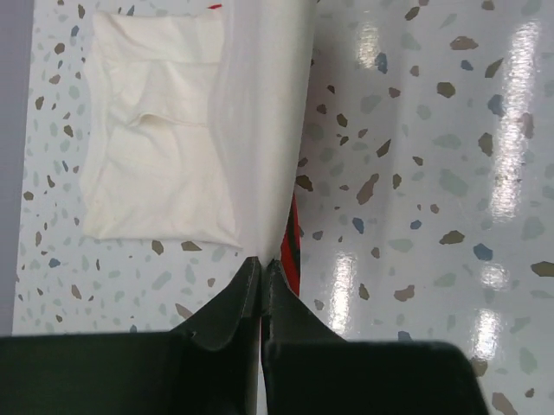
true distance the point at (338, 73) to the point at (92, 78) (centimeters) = 31.2
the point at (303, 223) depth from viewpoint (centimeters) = 32.9
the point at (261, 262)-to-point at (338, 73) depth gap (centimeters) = 18.1
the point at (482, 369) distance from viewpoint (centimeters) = 27.7
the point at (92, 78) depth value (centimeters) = 42.1
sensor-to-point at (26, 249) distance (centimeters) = 46.3
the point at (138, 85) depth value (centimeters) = 38.2
